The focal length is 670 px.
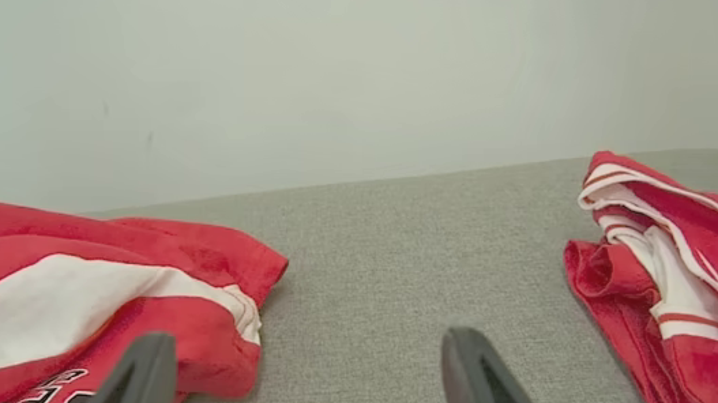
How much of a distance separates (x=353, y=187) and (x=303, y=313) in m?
0.18

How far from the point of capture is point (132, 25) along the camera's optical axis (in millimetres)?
620

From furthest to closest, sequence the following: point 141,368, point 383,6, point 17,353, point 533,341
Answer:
point 383,6 > point 533,341 > point 17,353 > point 141,368

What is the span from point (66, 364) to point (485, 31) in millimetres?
506

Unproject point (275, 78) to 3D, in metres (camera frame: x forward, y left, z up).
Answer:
(0.644, 0.078, 0.111)

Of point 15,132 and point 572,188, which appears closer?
point 572,188

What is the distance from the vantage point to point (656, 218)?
0.30 m

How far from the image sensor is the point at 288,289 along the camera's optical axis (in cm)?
34.0

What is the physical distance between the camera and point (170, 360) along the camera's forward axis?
0.10m

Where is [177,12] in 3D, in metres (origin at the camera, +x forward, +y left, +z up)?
(0.620, 0.161, 0.163)

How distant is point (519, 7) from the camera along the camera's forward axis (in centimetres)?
63.6

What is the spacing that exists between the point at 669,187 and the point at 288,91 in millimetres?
409

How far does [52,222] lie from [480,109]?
0.45 metres

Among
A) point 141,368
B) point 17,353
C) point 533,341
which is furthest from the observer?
point 533,341

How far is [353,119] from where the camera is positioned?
2.166ft

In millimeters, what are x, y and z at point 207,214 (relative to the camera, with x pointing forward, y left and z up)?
(458, 104, -9)

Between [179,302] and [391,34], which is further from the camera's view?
[391,34]

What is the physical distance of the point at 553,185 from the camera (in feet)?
1.50

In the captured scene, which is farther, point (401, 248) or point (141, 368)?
point (401, 248)

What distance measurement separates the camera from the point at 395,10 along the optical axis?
63.1cm

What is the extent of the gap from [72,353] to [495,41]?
0.51 metres

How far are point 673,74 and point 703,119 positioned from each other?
0.06 m

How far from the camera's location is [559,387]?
0.861 ft
